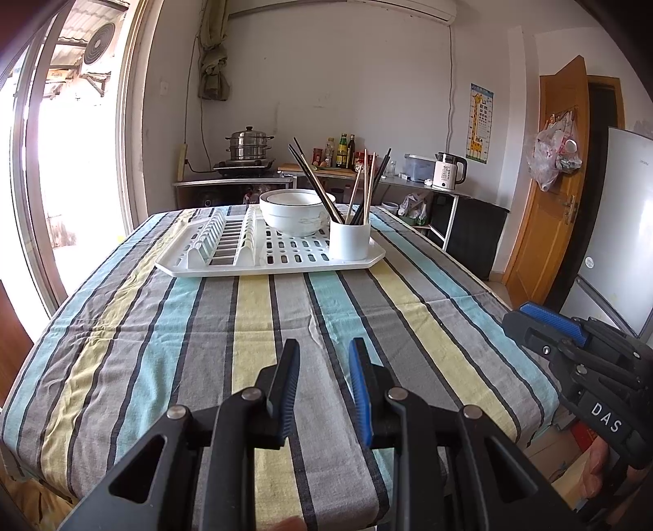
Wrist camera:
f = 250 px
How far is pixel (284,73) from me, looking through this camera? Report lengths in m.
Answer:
1.3m
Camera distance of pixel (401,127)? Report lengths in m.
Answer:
1.5m
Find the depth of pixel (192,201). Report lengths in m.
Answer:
1.4m
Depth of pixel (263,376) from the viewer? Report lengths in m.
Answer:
0.1m
